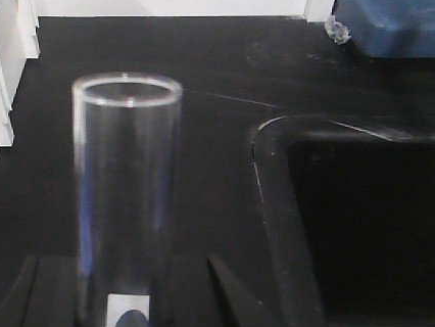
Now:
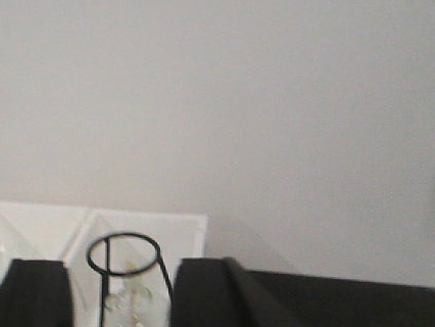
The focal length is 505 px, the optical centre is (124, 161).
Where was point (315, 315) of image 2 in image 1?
[162, 54]
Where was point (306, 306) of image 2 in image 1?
[155, 46]
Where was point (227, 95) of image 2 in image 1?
out of view
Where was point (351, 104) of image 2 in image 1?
out of view
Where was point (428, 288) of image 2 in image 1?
[289, 16]
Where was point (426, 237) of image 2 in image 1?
out of view
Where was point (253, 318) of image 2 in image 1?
on the gripper
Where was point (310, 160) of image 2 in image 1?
out of view
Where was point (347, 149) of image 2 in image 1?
out of view
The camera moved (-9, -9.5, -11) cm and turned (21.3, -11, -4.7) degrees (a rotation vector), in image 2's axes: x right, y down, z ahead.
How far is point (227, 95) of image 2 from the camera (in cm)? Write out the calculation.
In image 1: out of view, so can't triangulate
Estimated depth ≈ 63.4 cm
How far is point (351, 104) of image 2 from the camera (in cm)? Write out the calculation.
In image 1: out of view, so can't triangulate
Estimated depth ≈ 60.2 cm
